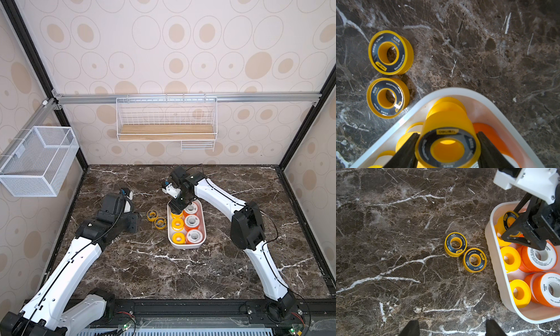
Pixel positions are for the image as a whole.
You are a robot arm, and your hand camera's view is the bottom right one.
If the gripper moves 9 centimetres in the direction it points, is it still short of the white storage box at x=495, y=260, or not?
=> Yes
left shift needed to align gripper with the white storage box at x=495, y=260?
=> No
